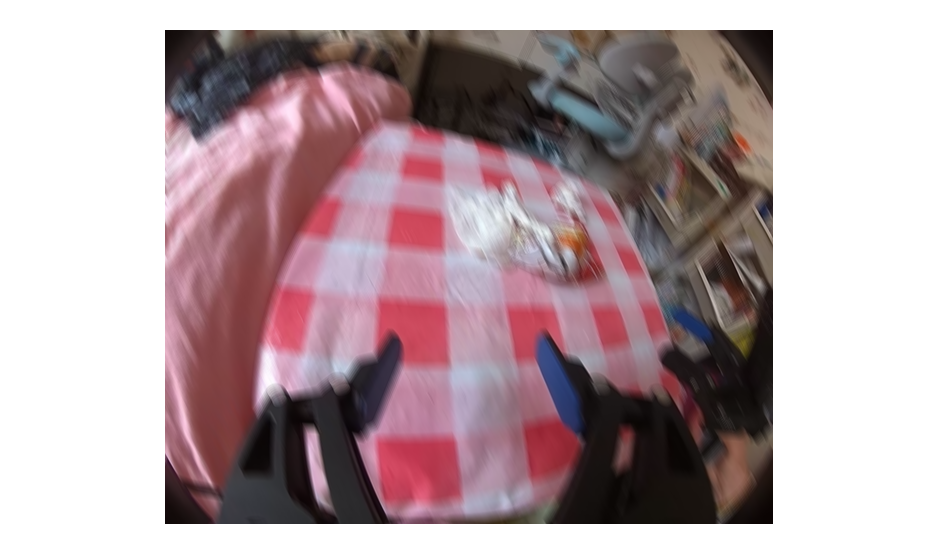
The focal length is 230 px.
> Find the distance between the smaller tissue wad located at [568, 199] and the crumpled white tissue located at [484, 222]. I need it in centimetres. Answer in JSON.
{"estimate_cm": 16.8}
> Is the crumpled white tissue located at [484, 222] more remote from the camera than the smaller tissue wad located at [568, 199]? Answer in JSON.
{"estimate": false}
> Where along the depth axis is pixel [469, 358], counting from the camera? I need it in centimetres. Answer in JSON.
{"estimate_cm": 17.6}
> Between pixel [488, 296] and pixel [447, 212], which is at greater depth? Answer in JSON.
{"estimate": "pixel [447, 212]"}
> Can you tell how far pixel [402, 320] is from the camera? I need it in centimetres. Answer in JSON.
{"estimate_cm": 17.6}
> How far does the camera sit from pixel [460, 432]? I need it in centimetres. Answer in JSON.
{"estimate_cm": 14.2}
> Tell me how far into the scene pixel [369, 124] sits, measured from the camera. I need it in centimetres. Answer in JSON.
{"estimate_cm": 30.8}
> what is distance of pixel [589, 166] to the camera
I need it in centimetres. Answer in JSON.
{"estimate_cm": 92.6}
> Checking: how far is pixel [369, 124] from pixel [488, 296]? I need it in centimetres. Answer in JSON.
{"estimate_cm": 34.5}
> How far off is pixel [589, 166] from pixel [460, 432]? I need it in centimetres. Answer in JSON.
{"estimate_cm": 117.6}
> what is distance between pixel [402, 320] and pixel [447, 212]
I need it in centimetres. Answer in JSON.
{"estimate_cm": 13.4}
